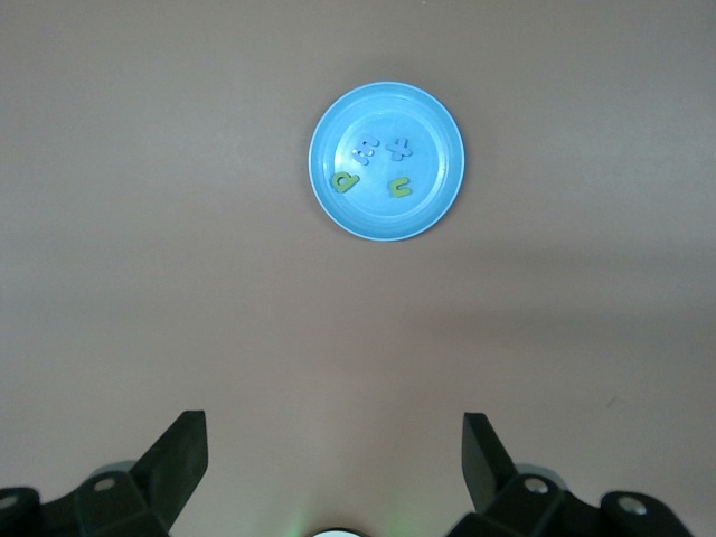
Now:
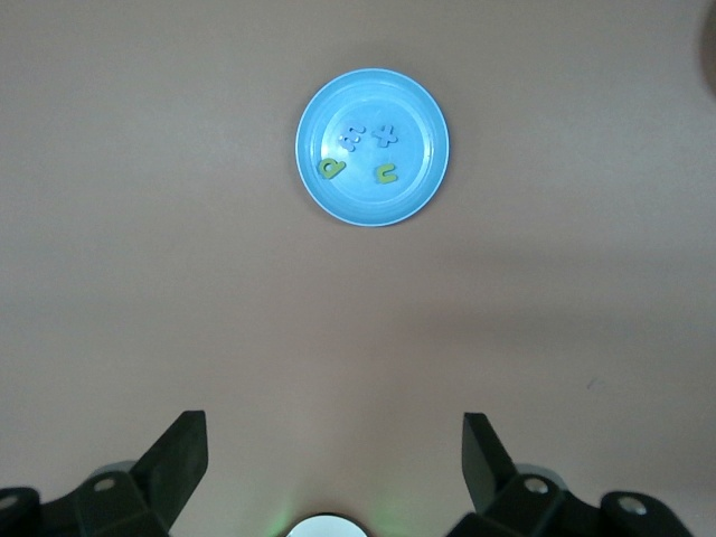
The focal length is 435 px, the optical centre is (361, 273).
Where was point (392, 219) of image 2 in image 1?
[406, 234]
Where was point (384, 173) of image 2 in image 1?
[398, 187]
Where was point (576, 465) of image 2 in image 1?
[595, 486]
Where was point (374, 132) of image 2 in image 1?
[388, 145]
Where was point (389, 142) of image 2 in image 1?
[403, 156]
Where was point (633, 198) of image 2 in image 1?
[656, 212]
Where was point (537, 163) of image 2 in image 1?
[555, 176]
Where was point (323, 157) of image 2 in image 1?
[337, 170]
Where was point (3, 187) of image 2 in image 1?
[23, 201]
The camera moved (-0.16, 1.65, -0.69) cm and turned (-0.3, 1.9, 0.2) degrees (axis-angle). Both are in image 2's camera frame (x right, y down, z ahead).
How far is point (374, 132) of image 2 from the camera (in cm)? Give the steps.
Match in image 1: (388, 145)
Lens distortion: small
Without the rotation = (388, 145) rotated by (0.3, -1.9, -0.2) degrees = (373, 143)
Disparity in y = 143 - 132 = 11 px
Pixels from centre = 143 - 273 = -130 px
Depth = (focal length · move down - pixels from centre · move ahead) / disparity = (435 · 1.65 - (-130) · (-0.69)) / 11 = (717.75 - 89.7) / 11 = 628.05 / 11 = 57.1 cm
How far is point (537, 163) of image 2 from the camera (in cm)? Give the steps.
Match in image 1: (555, 176)
Lens distortion: small
Without the rotation = (555, 176) rotated by (0.3, -1.9, -0.2) degrees = (538, 174)
Disparity in y = 174 - 163 = 11 px
Pixels from centre = 174 - 273 = -99 px
Depth = (focal length · move down - pixels from centre · move ahead) / disparity = (435 · 1.65 - (-99) · (-0.69)) / 11 = (717.75 - 68.31) / 11 = 649.44 / 11 = 59.0 cm
